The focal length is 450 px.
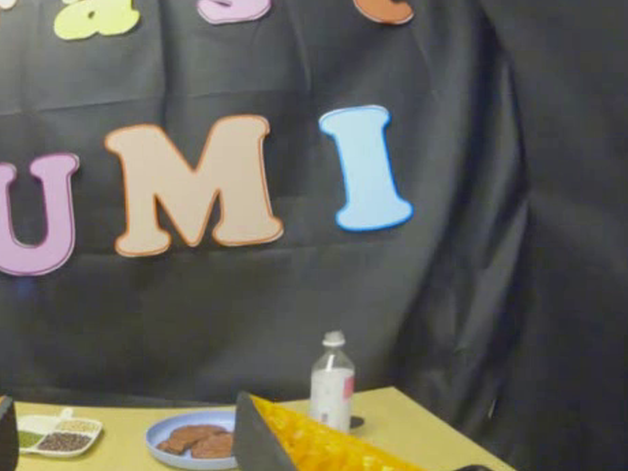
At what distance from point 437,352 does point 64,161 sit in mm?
953

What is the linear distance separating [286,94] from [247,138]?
148mm

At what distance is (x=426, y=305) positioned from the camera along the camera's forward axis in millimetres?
933

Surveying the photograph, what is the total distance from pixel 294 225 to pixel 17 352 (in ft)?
2.33

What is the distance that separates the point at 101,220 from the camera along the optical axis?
0.87 m

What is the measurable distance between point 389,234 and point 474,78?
0.47m

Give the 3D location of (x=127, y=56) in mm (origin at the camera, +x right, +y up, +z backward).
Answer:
(-400, 487, -901)

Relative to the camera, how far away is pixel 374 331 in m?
0.91

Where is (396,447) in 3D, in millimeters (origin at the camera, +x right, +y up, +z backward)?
(152, -341, -585)

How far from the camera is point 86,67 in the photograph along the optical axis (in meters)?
0.88

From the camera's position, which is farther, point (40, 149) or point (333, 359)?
point (40, 149)

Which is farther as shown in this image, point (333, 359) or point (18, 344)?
point (18, 344)

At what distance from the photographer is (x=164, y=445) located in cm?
55.5

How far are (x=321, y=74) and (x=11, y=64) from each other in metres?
0.76

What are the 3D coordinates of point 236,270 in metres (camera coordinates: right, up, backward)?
(-0.159, -0.084, -0.918)

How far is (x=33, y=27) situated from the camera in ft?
2.81

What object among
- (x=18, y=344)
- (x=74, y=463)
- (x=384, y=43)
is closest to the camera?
(x=74, y=463)

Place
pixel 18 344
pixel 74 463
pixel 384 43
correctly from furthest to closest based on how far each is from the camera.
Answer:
pixel 384 43 → pixel 18 344 → pixel 74 463

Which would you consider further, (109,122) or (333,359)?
(109,122)

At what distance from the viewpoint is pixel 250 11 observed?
3.138 ft

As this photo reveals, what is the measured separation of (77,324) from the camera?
85.5 centimetres

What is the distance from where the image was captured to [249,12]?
3.136ft

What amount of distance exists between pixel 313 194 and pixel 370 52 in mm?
424
